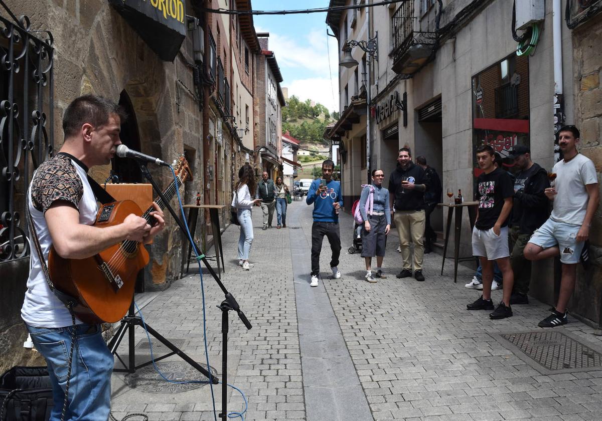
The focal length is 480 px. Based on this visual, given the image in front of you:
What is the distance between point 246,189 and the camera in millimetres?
8352

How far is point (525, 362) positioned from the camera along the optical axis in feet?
12.9

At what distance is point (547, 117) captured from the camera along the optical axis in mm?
5766

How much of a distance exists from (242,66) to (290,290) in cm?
1875

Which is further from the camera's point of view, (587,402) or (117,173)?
(117,173)

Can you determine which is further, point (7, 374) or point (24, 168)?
point (24, 168)

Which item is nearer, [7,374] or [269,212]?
[7,374]

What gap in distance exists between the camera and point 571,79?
17.0 ft

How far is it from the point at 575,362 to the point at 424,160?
19.1ft

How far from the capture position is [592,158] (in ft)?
15.8

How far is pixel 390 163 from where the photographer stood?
50.2 ft

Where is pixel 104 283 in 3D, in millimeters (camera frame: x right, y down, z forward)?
(-818, 305, 1991)

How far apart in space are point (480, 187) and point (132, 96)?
447 cm

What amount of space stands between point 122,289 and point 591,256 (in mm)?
4525

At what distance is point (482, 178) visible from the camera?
558 centimetres

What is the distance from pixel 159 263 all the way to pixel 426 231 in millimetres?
5559

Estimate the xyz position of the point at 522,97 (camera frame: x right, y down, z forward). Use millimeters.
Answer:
(2978, -1521, 6441)

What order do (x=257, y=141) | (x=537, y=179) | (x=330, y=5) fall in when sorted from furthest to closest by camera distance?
(x=257, y=141), (x=330, y=5), (x=537, y=179)

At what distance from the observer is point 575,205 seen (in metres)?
4.71

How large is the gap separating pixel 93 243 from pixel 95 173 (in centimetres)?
287

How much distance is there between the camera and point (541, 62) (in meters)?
5.84

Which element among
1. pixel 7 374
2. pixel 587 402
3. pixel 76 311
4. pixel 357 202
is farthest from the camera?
pixel 357 202

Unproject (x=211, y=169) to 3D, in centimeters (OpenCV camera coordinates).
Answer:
(-213, -99, 1141)
